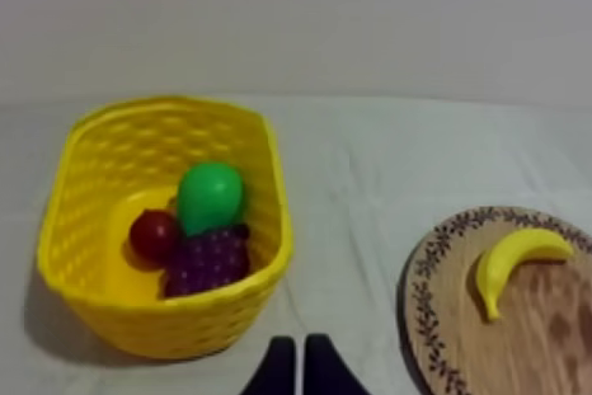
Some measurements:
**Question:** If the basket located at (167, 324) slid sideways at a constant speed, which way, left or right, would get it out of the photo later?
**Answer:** right

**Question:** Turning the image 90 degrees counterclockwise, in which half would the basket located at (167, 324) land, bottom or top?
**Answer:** bottom

